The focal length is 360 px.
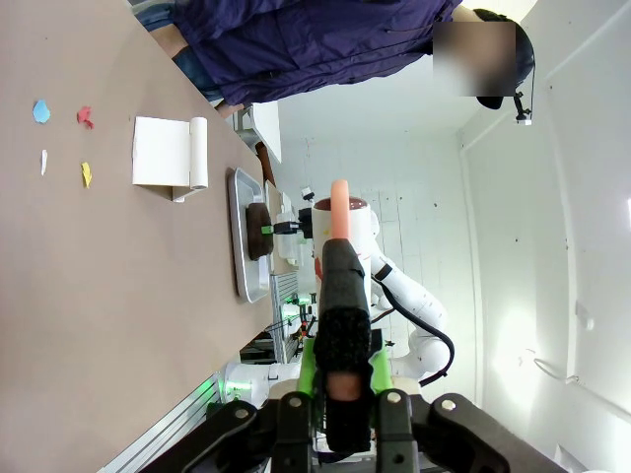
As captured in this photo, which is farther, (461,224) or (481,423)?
(461,224)

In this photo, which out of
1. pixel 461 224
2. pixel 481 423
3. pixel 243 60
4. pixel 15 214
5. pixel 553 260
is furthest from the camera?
pixel 461 224

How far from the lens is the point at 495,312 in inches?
129.68

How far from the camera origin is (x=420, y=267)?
12.578 ft

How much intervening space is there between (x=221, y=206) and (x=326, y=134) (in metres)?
3.381

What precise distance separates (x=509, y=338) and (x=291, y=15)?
10.859ft

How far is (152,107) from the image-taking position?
0.502 meters

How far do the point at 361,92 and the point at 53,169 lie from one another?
3136 mm

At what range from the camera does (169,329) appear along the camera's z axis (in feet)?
1.695

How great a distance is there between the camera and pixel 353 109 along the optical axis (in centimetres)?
340.2

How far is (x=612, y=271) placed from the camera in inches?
61.82

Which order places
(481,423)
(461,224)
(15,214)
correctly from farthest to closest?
(461,224), (15,214), (481,423)

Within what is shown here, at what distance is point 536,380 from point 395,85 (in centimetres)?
283.1

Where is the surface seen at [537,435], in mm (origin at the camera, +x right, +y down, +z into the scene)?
(1854, 1609, 2264)

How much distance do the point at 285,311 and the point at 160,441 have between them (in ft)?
5.138

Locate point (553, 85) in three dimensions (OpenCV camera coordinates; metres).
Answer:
(1.644, -1.082, 1.917)

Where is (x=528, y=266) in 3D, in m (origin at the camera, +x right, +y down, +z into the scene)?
(1.782, 0.205, 2.622)

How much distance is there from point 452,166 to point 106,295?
400.2 centimetres

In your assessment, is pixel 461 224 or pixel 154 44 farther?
pixel 461 224

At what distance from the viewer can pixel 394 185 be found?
3.907 m

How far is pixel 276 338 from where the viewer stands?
213.6cm

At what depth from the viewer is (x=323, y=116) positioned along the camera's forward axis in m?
3.584

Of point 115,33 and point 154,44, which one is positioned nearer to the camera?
point 115,33
